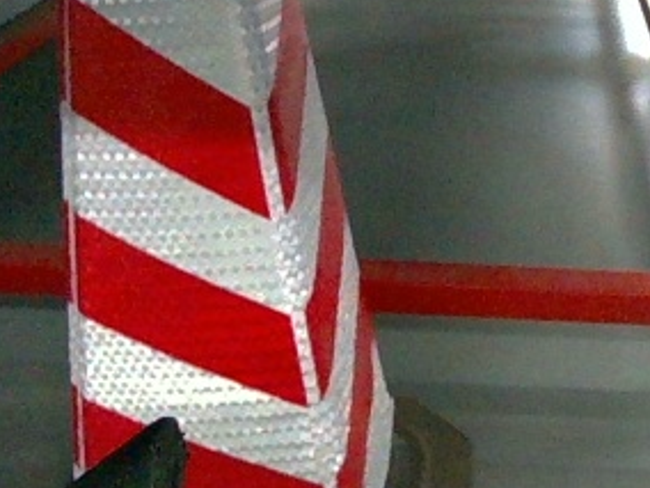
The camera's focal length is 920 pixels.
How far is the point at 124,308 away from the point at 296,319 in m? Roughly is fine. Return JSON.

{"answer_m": 0.10}

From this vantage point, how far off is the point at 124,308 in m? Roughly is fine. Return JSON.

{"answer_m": 0.57}

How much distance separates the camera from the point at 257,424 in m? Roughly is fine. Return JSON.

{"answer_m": 0.60}

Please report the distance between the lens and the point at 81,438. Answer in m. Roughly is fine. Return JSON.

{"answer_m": 0.62}

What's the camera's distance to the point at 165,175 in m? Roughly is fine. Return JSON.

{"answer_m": 0.53}

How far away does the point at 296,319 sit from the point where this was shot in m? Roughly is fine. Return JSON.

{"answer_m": 0.57}

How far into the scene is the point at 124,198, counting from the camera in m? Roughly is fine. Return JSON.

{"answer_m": 0.54}

